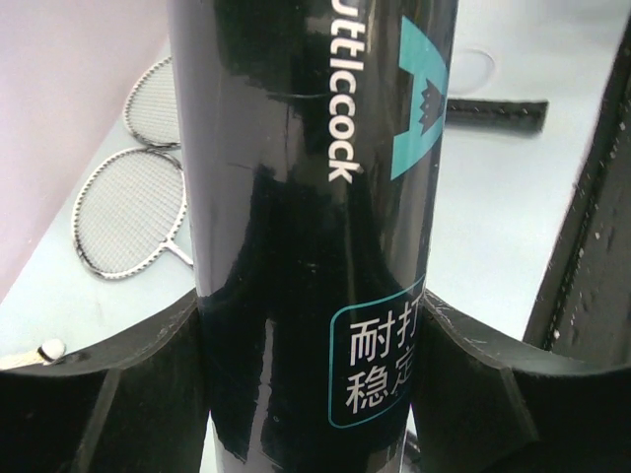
Prompt: Compute the depth of point (x=2, y=273) in camera coordinates.
A: 38 in
B: 15 in
C: 24 in
Response: C: 24 in

Prompt: What's the length of the vector from point (x=525, y=178) to point (x=2, y=273)?
A: 30 in
B: 43 in
C: 61 in
D: 21 in
Response: A: 30 in

Prompt: Where along the depth axis is point (x=49, y=318), counting from the camera?
A: 22 in
B: 40 in
Response: A: 22 in

Prompt: What distance is point (x=525, y=102) from the camera at?
A: 15 in
B: 66 in
C: 7 in
D: 32 in
Response: A: 15 in

Prompt: Tell me how far it is between point (x=378, y=342) and point (x=314, y=159).
A: 10 in
B: 6 in
C: 2 in
D: 3 in
Response: C: 2 in

Prompt: Could you estimate how far point (x=378, y=342) is from the camera?
A: 5 in
B: 11 in
C: 8 in
D: 4 in
Response: D: 4 in

Prompt: I want to know how far point (x=49, y=318) is from point (x=477, y=311).
A: 43 in
B: 23 in
C: 81 in
Response: B: 23 in

